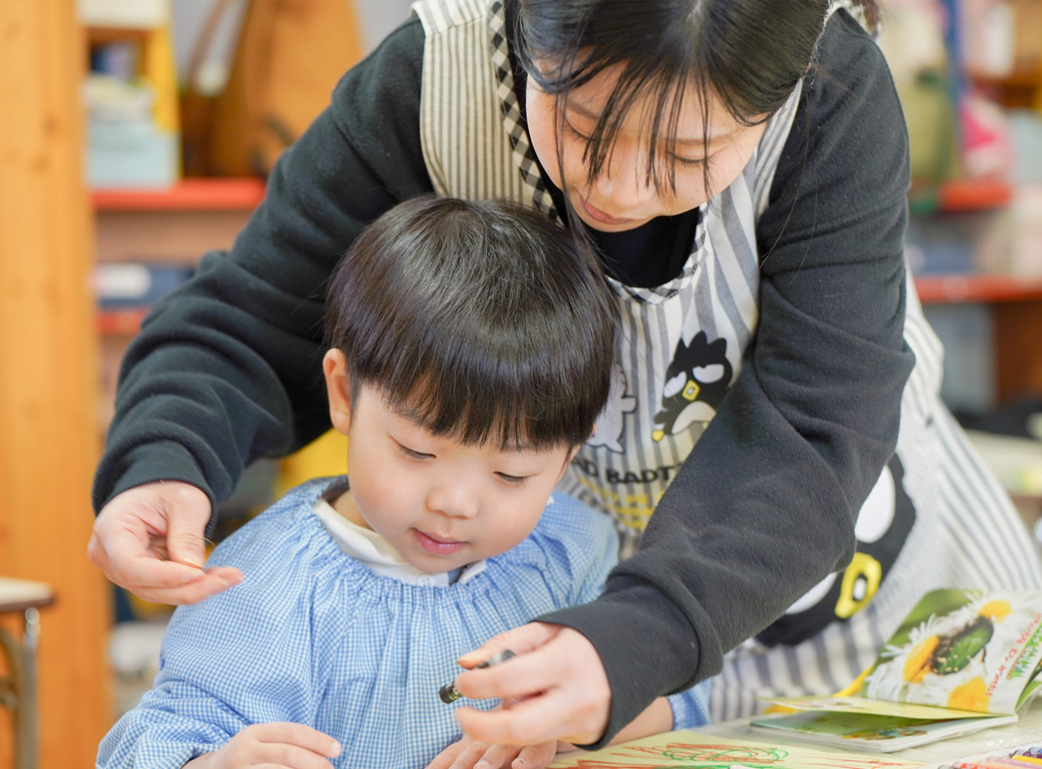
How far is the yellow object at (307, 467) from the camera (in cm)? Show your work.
Edges: (274, 497), (346, 437)
Real size: about 10.4 cm
Size in the image = sqrt((346 - 274)^2 + (497 - 437)^2) = 94 px
Focal length: about 2440 px
Distance from the camera = focal length * real size / size in the image = 2440 * 10.4 / 94 = 270.0 cm
